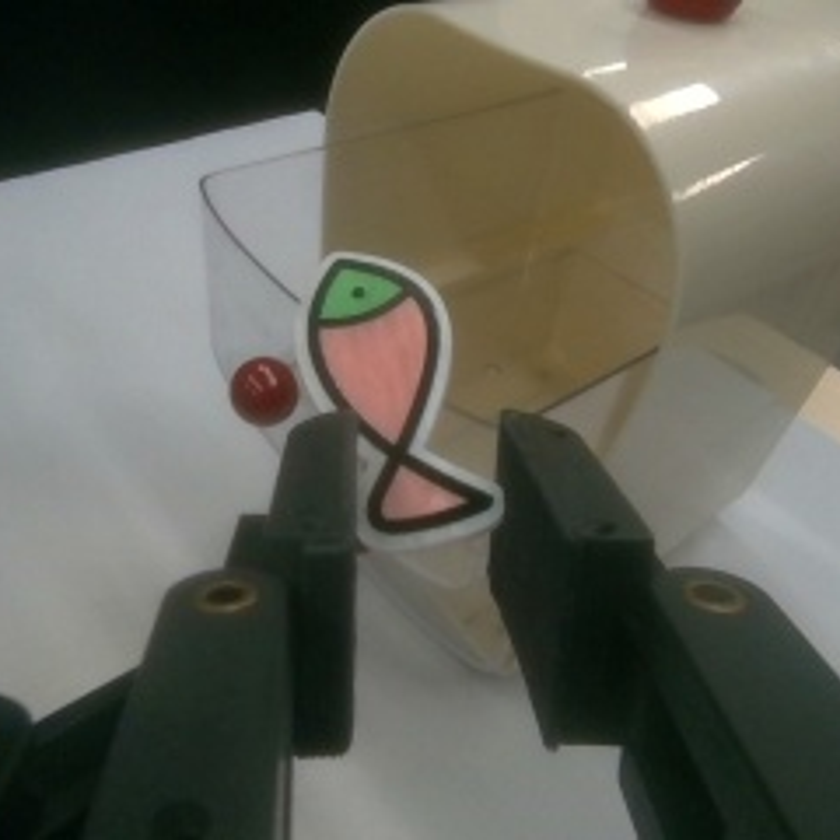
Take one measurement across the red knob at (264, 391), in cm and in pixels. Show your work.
Real size: about 1.6 cm
Opposite edges: (264, 358), (264, 425)
Size in pixels = 425 - 358 = 67 px
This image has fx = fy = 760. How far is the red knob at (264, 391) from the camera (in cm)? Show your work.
Depth = focal length * real size / size in pixels = 760 * 1.6 / 67 = 18.1 cm
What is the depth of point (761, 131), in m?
0.168
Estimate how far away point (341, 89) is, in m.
0.220
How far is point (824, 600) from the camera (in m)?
0.326
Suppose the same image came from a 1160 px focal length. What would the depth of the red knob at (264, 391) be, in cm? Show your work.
Depth = focal length * real size / size in pixels = 1160 * 1.6 / 67 = 27.7 cm
